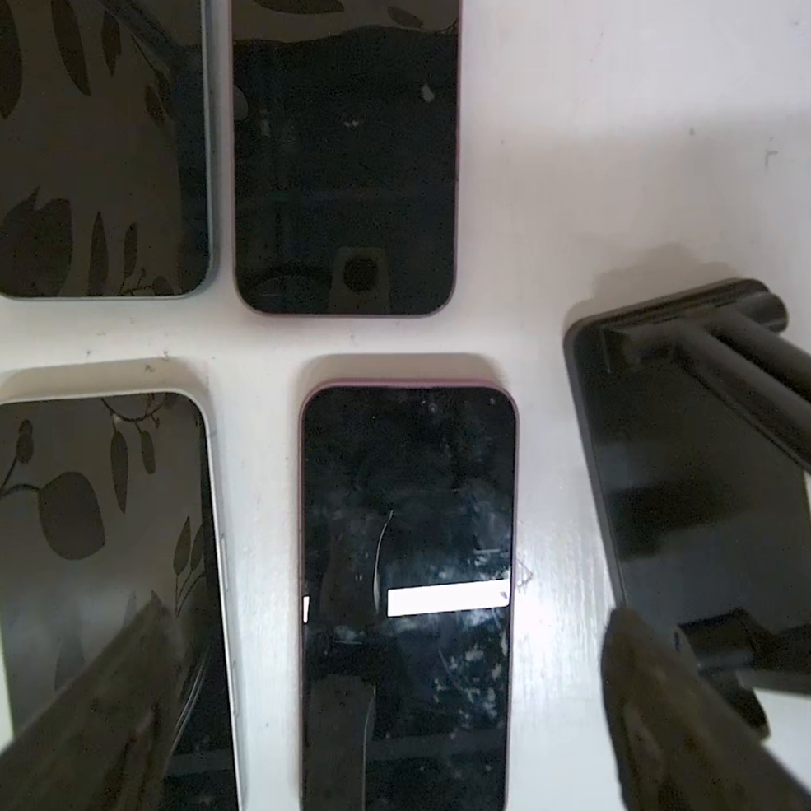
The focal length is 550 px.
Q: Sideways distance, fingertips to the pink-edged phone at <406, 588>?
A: The lateral move that lines the hand up with the pink-edged phone at <406, 588> is 0.5cm to the right.
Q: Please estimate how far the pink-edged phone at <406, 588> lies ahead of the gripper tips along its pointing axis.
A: The approach-axis offset between the TCP and the pink-edged phone at <406, 588> is 6.5cm.
